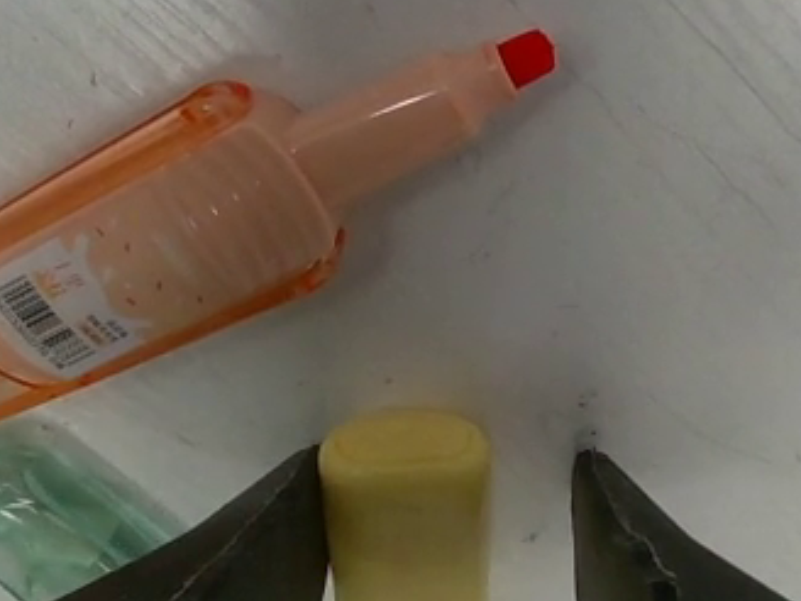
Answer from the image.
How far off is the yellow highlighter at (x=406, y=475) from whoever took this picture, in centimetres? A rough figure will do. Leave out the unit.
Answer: 13
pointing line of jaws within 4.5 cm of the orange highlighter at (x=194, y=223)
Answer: no
